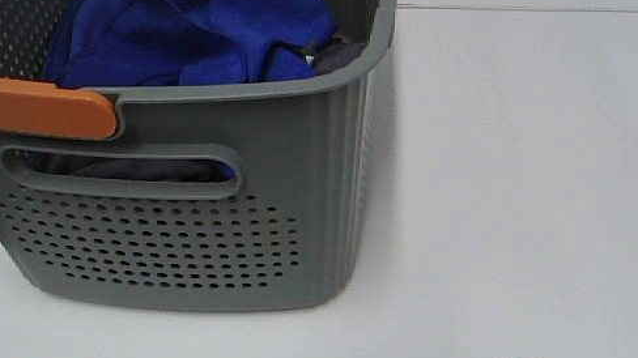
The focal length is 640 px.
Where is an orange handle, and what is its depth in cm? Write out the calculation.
Pixel: (12, 103)
Edges: (7, 131), (14, 78)
Span in the image = sqrt((14 - 7)^2 + (131 - 78)^2) = 53 px
Real span ≈ 2.5 cm
Distance = focal length * real span / span in the image = 640 * 2.5 / 53 = 30.2 cm
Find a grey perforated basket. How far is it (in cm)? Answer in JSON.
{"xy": [187, 222], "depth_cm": 35.2}
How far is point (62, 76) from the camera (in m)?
0.451
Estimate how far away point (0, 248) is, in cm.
47.2
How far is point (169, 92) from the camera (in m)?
0.280
